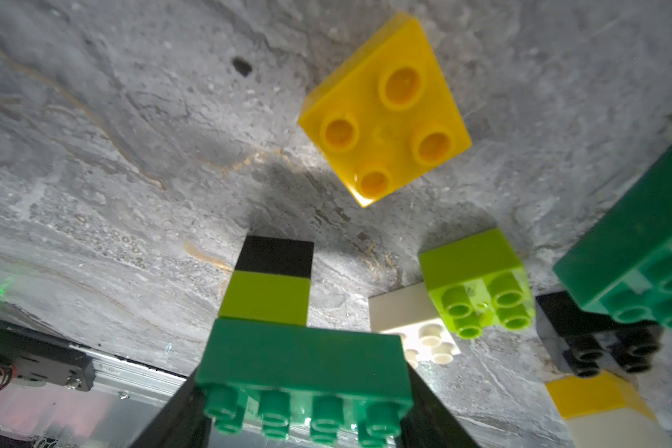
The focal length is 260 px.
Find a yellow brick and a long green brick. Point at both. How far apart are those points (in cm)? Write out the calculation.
Yellow brick: at (381, 120), depth ≈ 6.3 cm
Long green brick: at (291, 374), depth ≈ 7.1 cm
Gap in the image plane ≈ 6.6 cm
Depth gap = 7.1 − 6.3 = 0.8 cm
Total distance = √(gap in the image plane² + depth gap²) = √(6.6² + 0.8²) = 6.6 cm
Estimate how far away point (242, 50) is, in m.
0.072
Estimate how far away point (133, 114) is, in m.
0.086
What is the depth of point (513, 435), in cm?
23.5
